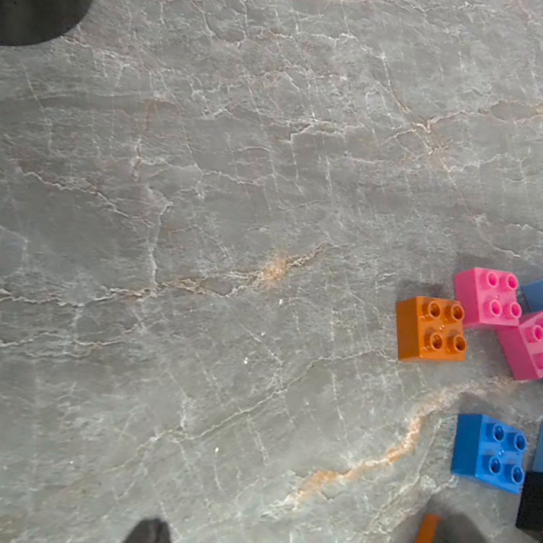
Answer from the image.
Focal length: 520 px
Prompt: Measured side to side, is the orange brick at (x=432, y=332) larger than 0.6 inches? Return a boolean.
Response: true

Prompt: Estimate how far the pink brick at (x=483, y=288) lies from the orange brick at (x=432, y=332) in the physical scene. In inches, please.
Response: around 2 inches

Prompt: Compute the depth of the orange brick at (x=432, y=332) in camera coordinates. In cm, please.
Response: around 28 centimeters

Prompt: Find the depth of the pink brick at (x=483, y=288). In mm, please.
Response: around 308 millimeters

